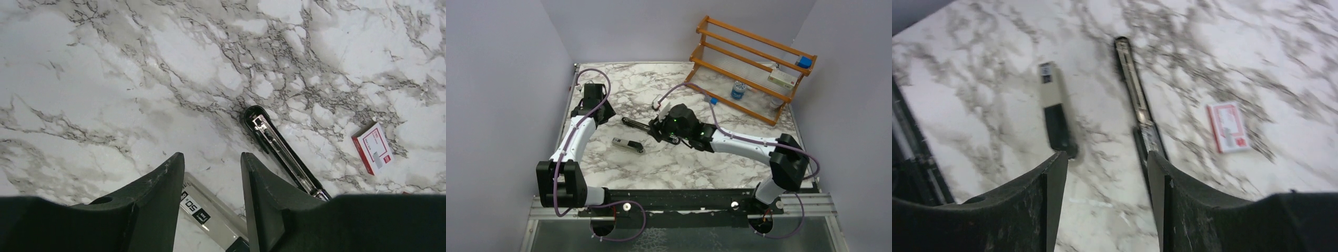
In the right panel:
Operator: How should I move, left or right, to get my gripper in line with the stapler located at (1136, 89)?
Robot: Right.
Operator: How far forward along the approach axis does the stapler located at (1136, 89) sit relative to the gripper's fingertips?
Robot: Around 161 mm.
